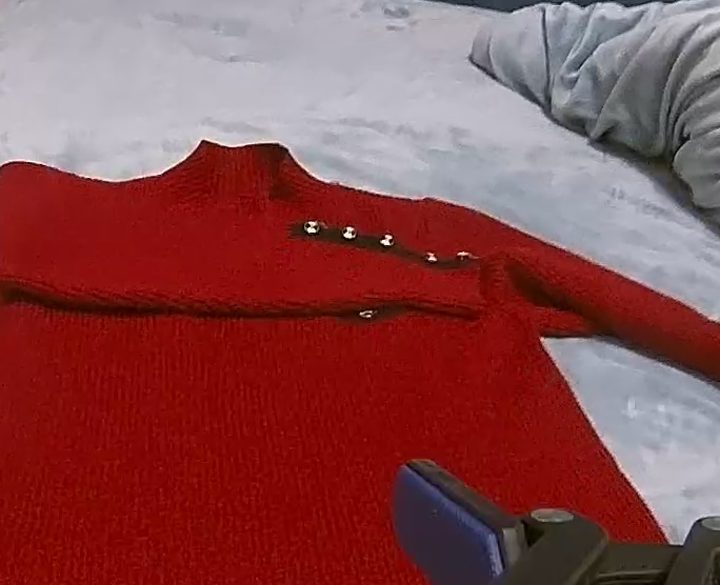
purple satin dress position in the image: Not visible.
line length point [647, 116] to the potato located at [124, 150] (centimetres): Not found.
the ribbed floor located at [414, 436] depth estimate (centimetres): Not in frame.
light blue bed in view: Yes.
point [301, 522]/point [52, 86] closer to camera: point [301, 522]
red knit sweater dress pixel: [195, 405]
